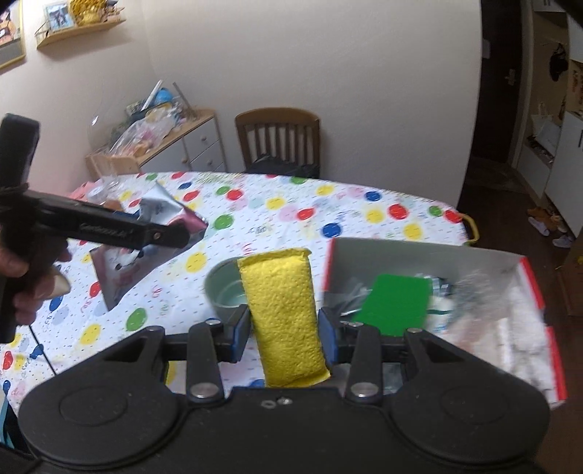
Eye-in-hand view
more remote of the green block near (x=395, y=304) and the low cabinet near (x=175, y=146) - the low cabinet
the grey-green bowl near (x=226, y=291) to the green block near (x=395, y=304) straight line - 0.23 metres
lens-to-spot at pixel (x=137, y=66) distance - 1.01 metres
Distance (the spot at pixel (x=281, y=73), the storage box near (x=419, y=251)) - 1.09 metres
more distant: the yellow sponge near (x=282, y=313) or the storage box near (x=419, y=251) - the storage box
the grey-green bowl near (x=226, y=291) depth - 0.38 metres
the spot at pixel (x=281, y=73) observed depth - 1.04 metres
deeper object, the spot at pixel (x=457, y=208) vs the spot at pixel (x=181, y=56) - the spot at pixel (x=457, y=208)
